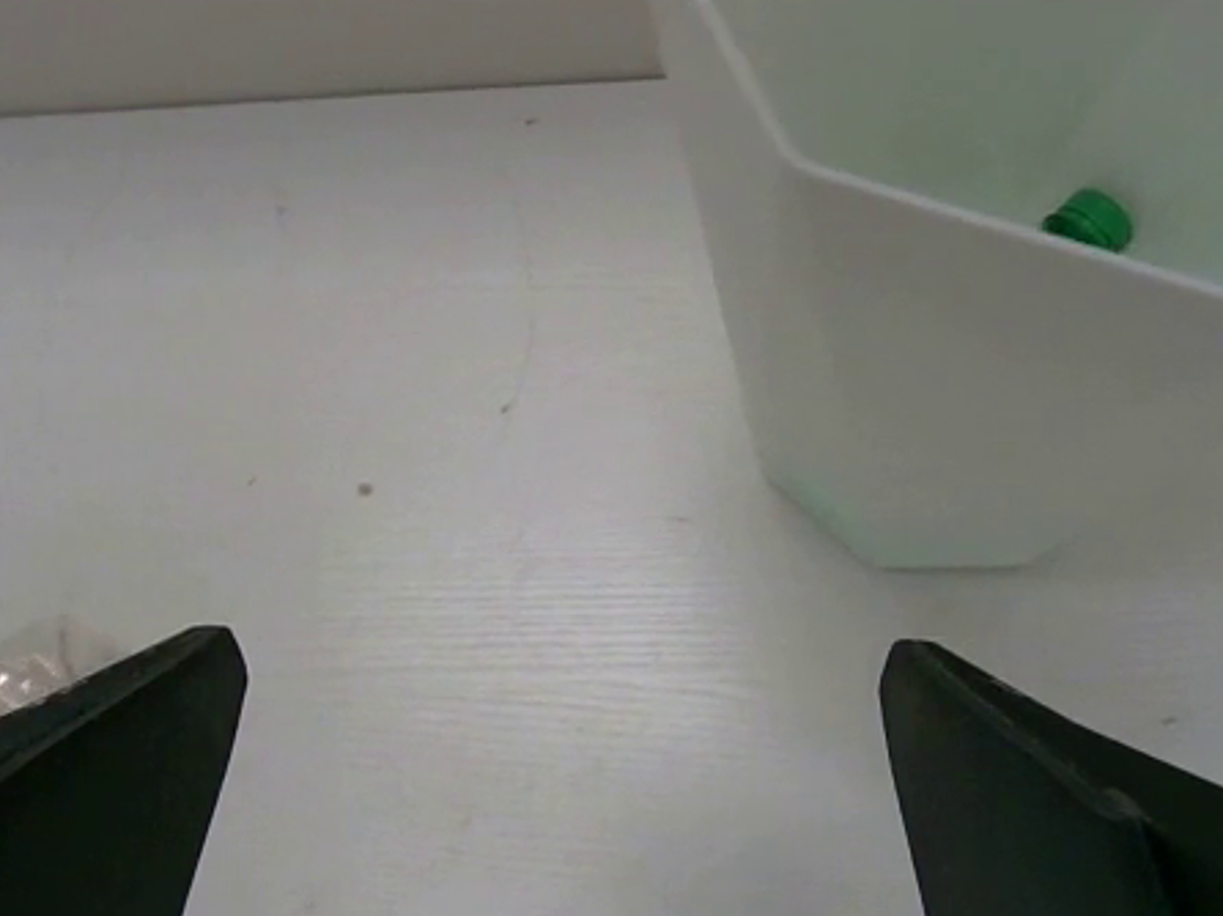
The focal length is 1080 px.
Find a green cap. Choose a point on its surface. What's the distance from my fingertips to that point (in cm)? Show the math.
Where the fingertips would meet: at (558, 665), depth ≈ 14.9 cm
Green cap: at (1087, 218), depth ≈ 41.5 cm
Ahead = object depth − fingertip depth = 41.5 − 14.9 = 26.6 cm
Right of the fingertips ≈ 19.4 cm
Down from the fingertips ≈ -14.4 cm
Distance = √(ahead² + right² + down²) = √(26.6² + 19.4² + (-14.4)²) = 35.9 cm
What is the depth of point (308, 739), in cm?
46.6
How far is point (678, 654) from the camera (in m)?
0.456
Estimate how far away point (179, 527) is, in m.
0.503
